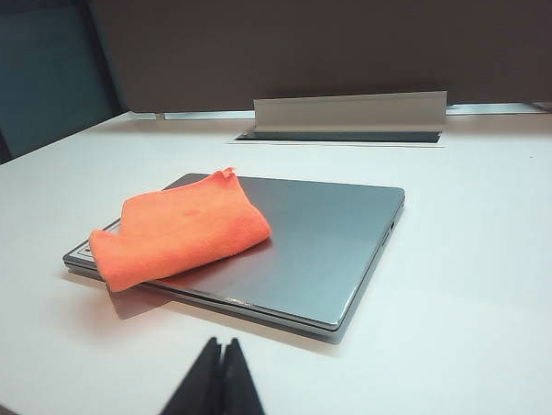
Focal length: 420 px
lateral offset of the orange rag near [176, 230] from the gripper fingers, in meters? Probably 0.084 meters to the left.
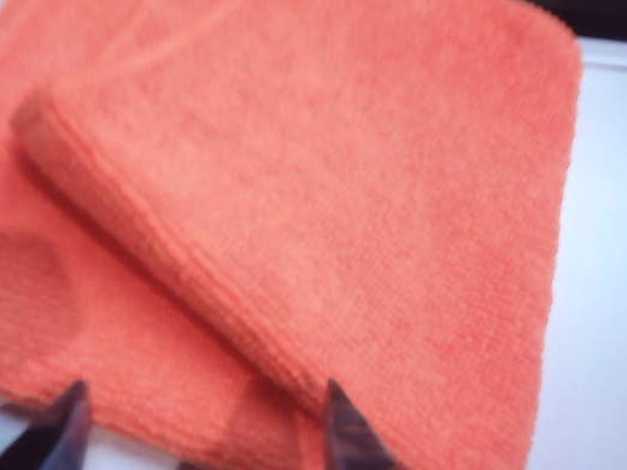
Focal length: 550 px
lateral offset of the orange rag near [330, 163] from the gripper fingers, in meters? Probably 0.028 meters to the right.
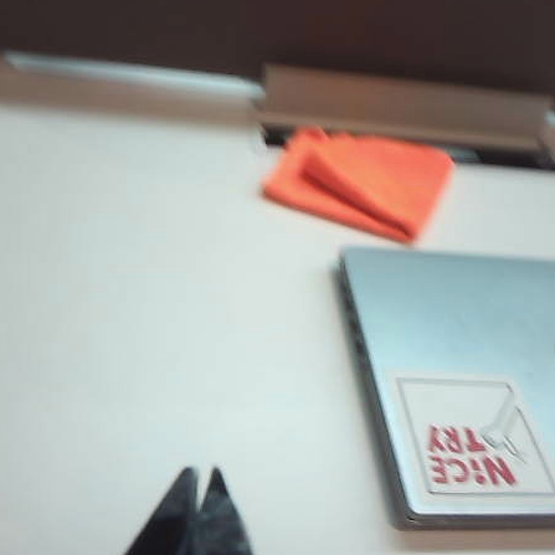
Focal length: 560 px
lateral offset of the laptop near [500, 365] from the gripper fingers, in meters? Probably 0.175 meters to the right.
